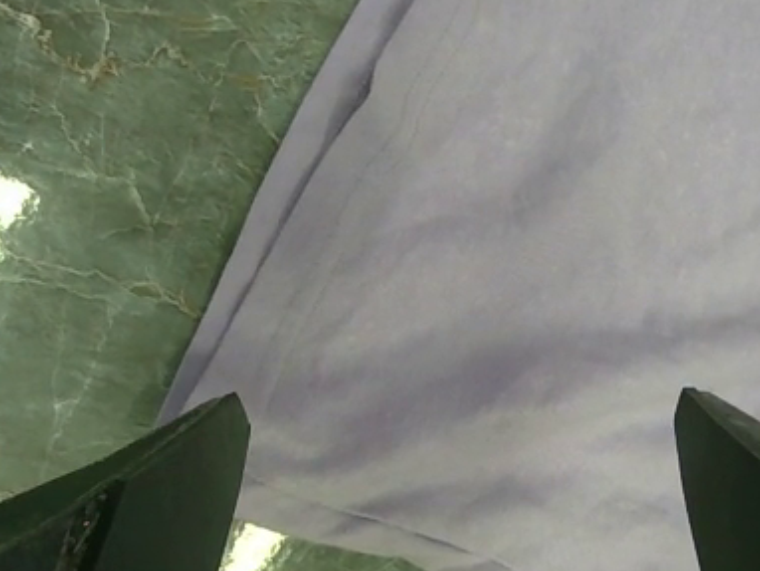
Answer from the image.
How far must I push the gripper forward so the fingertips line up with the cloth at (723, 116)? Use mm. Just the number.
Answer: 168
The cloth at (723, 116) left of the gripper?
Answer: No.
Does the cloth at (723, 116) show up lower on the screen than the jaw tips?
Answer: No.
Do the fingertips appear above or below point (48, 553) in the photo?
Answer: Above.
